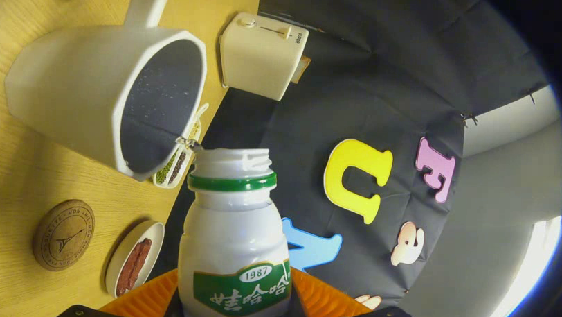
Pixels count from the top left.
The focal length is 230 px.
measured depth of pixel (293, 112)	36.5 inches
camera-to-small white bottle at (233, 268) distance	3.1 inches
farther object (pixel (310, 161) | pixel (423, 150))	pixel (423, 150)
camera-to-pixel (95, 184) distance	8.6 inches
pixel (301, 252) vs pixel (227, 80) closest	pixel (227, 80)
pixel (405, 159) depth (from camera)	42.0 inches
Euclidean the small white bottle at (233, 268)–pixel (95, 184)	10.2 inches
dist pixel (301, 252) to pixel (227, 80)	29.1 inches
